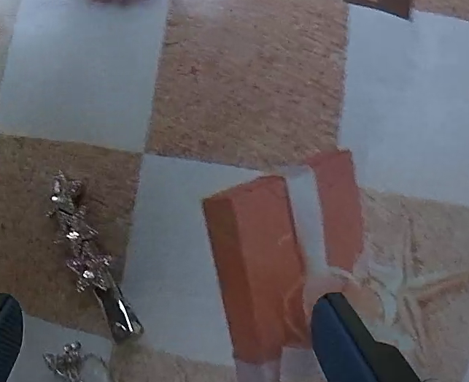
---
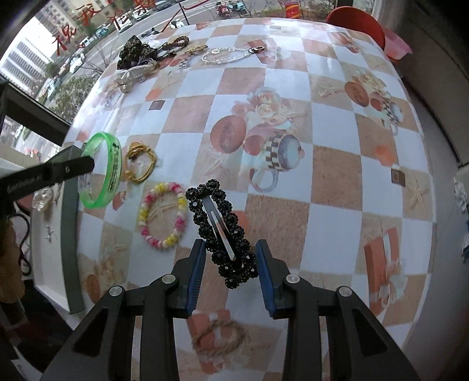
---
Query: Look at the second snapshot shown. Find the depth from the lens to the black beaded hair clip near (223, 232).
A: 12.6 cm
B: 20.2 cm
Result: A
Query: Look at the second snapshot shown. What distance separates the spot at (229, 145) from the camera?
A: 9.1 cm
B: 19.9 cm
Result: B
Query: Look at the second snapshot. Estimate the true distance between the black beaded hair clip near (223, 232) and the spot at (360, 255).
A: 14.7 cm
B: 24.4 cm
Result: A
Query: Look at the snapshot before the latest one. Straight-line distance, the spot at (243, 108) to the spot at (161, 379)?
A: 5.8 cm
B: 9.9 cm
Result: B
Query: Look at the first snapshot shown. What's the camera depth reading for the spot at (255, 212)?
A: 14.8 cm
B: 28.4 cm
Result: A
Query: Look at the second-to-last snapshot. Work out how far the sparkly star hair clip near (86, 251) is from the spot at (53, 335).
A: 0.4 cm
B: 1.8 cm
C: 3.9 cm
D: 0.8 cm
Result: C
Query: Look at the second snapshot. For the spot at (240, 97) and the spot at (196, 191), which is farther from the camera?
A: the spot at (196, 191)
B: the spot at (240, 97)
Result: B
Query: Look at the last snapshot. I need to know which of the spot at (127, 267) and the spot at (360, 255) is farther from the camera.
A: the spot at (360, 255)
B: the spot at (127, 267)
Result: B
